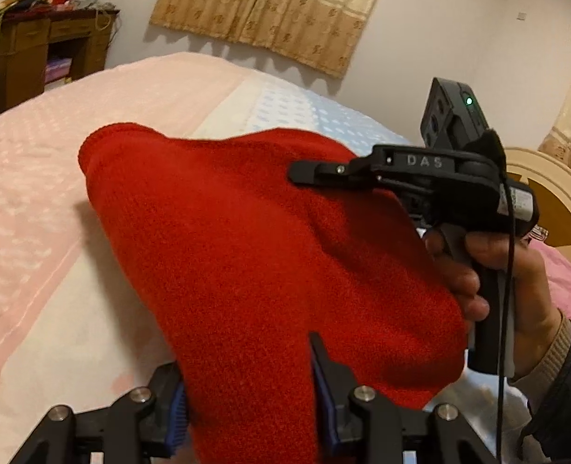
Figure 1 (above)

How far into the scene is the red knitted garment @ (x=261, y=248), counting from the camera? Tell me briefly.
Depth: 4.5 in.
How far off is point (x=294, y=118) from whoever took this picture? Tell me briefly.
Approximately 26.8 in.
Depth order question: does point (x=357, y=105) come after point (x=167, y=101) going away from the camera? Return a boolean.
true
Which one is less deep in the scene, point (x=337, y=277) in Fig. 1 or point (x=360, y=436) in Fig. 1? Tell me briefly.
Point (x=360, y=436) in Fig. 1, it seems.
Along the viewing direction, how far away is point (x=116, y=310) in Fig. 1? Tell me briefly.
Somewhere near 5.7 in.
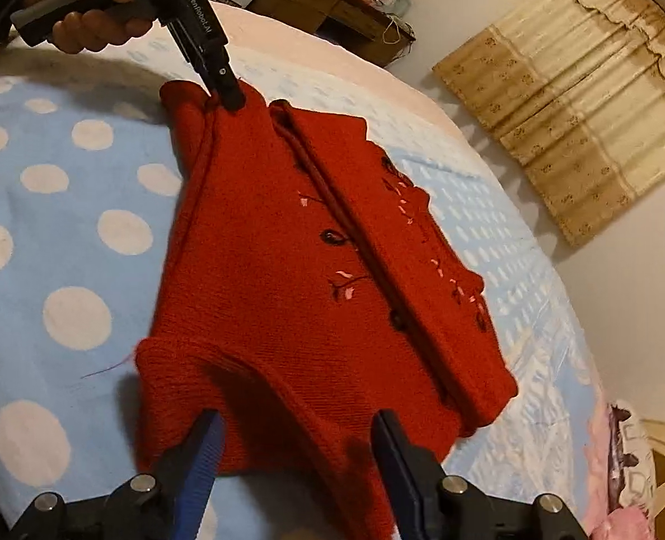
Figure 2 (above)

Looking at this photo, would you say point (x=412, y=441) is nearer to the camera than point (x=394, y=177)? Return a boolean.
true
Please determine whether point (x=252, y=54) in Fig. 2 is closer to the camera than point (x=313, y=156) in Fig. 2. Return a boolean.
false
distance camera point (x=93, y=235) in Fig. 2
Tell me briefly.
Approximately 5.4 in.
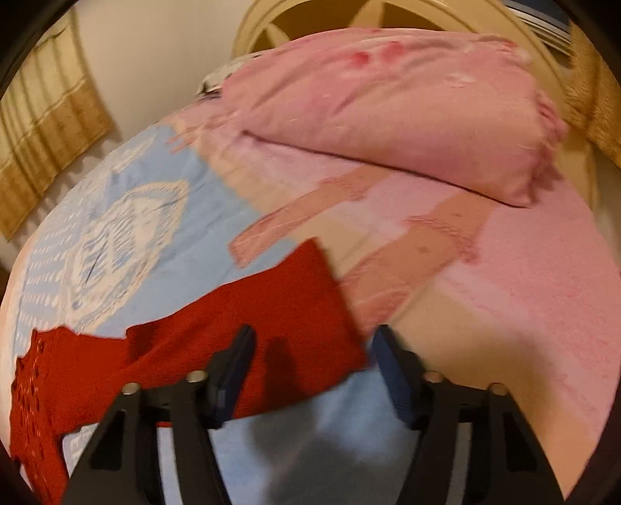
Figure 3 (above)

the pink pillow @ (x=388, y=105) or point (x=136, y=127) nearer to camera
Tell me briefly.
The pink pillow @ (x=388, y=105) is nearer.
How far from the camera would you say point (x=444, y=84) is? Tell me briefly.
Looks like 6.5 in.
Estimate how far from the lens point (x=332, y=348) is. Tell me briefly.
Its depth is about 5.0 in.
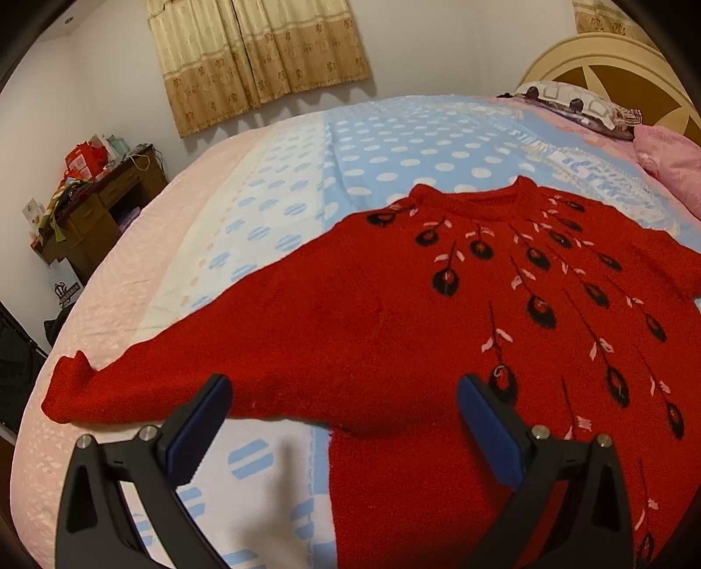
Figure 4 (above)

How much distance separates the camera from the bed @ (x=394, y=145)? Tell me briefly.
The bed @ (x=394, y=145) sits about 17.3 in away.
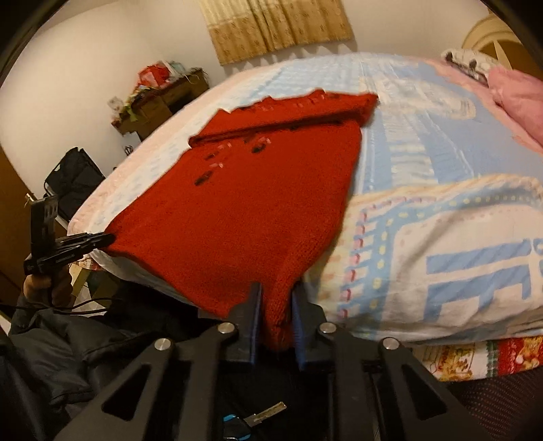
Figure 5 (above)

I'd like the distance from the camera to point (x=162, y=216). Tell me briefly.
It's roughly 9.4 in from the lens.
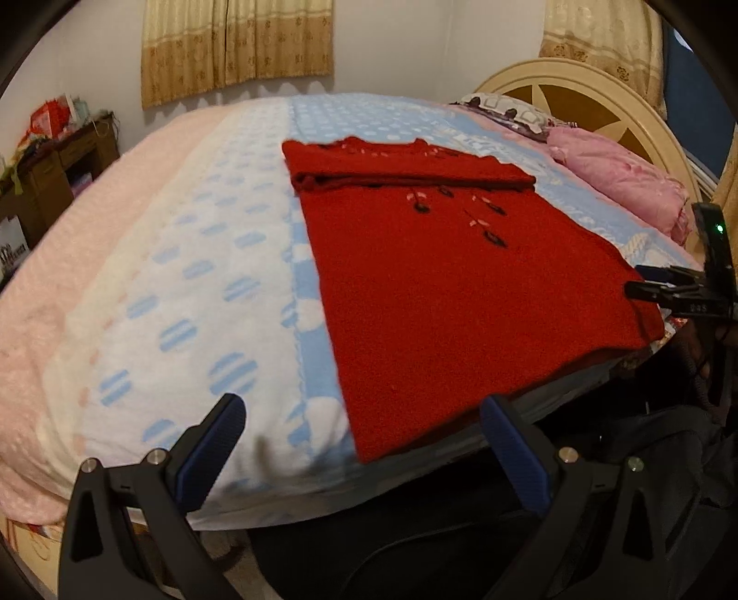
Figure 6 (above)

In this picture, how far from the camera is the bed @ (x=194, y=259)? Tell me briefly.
The depth is 8.7 in.
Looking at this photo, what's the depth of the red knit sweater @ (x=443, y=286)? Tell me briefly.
Estimated at 7.5 in.
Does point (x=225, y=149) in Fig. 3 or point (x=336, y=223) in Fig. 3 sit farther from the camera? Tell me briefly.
Point (x=225, y=149) in Fig. 3 is further.
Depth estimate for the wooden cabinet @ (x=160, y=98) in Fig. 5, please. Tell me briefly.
The camera is 62.2 in from the wooden cabinet @ (x=160, y=98) in Fig. 5.
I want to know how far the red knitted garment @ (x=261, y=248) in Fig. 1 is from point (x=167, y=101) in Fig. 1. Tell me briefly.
approx 19.0 in
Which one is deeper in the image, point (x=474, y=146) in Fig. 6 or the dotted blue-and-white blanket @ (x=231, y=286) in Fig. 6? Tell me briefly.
Point (x=474, y=146) in Fig. 6 sits farther back.
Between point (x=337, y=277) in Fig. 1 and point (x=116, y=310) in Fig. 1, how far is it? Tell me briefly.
About 5.2 in.
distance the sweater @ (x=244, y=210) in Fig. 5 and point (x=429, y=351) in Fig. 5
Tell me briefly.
They're about 7.9 in apart.
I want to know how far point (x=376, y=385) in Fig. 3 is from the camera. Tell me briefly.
Its depth is about 4.4 in.
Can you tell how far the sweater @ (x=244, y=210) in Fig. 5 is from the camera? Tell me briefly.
7.4 in or so.
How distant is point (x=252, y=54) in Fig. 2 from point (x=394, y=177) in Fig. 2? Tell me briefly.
Close to 12.1 in.
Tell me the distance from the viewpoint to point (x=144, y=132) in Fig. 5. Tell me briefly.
It's 65.2 in away.
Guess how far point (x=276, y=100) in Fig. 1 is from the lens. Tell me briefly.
It's about 30.3 in away.
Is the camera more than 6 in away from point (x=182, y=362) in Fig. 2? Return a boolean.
false
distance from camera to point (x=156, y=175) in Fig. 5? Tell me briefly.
16.2 in.
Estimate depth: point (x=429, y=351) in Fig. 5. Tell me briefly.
4.1 in.
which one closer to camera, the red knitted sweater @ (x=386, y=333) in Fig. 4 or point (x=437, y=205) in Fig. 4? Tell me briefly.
The red knitted sweater @ (x=386, y=333) in Fig. 4 is closer to the camera.
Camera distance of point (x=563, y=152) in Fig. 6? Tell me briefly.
25.4 in, roughly.
